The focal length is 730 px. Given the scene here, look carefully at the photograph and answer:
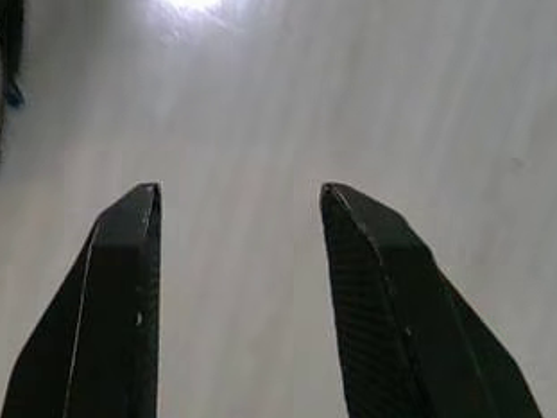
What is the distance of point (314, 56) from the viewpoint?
2.082 feet

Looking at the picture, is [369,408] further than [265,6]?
No

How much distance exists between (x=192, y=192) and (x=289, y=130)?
10.4cm

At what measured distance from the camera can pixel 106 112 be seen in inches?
24.19

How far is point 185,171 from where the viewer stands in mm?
649

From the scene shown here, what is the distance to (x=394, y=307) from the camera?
0.083 metres

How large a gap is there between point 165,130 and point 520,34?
0.328 meters

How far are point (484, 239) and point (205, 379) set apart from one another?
0.990 ft

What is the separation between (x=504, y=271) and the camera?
0.759 metres

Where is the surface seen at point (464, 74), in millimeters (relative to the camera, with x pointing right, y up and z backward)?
(166, 122, -670)

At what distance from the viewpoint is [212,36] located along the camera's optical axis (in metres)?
0.609

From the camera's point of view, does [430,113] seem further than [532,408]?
Yes

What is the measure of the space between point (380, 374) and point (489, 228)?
678 mm

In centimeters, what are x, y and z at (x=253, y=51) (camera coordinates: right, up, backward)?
(-2.2, 13.6, -62.2)

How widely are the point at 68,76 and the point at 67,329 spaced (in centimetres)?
55.4

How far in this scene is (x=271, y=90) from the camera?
0.638 metres

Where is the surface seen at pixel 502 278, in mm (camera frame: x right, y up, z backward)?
(216, -65, -761)

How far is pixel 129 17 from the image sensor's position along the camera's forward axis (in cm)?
58.7

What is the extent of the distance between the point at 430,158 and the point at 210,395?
31.2cm

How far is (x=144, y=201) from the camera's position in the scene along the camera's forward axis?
100 millimetres
